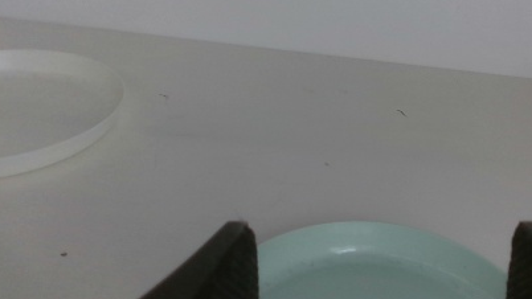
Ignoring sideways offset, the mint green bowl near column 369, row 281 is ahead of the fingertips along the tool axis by 18.8 cm.
